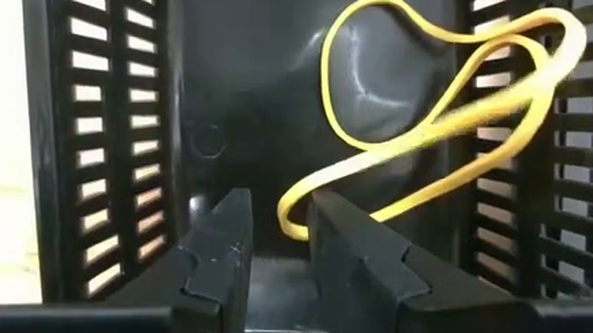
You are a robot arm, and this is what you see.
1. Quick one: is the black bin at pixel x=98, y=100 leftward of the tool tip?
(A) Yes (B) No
A
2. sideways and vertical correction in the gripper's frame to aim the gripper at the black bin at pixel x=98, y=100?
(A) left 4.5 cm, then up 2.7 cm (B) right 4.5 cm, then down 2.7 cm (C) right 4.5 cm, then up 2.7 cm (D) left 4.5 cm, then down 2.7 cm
A
